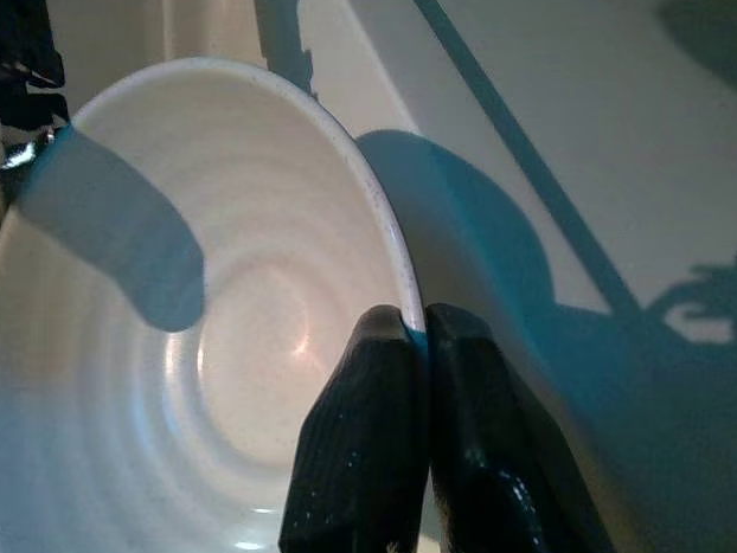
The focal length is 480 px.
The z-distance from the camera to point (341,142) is 9.2 centimetres.
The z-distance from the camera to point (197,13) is 37.6 centimetres.
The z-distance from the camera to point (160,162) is 15.7 centimetres.
